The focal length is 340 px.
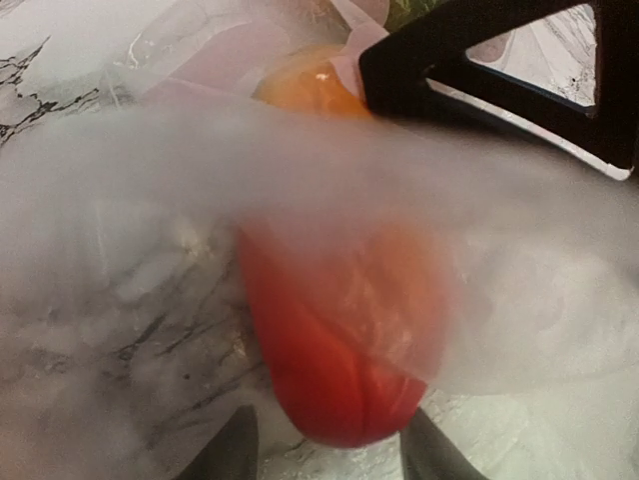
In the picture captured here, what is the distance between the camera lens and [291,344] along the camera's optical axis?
78 mm

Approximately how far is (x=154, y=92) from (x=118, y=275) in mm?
63

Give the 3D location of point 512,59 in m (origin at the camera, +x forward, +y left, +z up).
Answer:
(0.179, -0.126, 0.126)

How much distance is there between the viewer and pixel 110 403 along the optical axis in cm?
8.1

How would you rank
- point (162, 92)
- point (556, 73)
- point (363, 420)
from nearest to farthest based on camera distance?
point (363, 420), point (162, 92), point (556, 73)

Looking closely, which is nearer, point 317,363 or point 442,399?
point 317,363

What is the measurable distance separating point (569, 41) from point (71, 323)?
43.0cm

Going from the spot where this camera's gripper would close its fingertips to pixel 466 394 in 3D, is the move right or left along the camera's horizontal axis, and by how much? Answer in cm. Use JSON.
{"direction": "right", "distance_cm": 6.0}

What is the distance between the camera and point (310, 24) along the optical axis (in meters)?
0.12

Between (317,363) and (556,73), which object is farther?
(556,73)

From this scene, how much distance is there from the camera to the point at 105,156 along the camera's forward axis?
0.09 metres

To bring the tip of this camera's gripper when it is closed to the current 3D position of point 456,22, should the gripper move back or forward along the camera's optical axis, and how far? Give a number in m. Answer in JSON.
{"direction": "back", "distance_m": 0.044}

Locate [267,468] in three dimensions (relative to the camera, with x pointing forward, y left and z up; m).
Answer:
(0.095, 0.020, -0.074)

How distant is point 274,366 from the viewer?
0.08 metres

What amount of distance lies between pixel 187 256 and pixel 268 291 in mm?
33

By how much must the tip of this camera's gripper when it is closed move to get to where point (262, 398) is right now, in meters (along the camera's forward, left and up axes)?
(0.006, 0.021, 0.005)

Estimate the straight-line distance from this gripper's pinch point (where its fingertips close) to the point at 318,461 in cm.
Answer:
2.3

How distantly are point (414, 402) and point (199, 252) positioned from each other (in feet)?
0.25

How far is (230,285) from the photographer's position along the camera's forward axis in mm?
101

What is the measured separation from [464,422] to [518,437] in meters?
0.05

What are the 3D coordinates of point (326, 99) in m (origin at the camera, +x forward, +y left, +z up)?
(0.077, 0.000, 0.036)

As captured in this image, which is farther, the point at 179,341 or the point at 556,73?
the point at 556,73

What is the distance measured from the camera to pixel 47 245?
0.08 metres

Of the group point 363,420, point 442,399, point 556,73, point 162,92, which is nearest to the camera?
point 363,420

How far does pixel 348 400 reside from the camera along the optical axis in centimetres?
7.3

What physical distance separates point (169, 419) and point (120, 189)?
0.07 m

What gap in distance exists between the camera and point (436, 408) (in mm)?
121
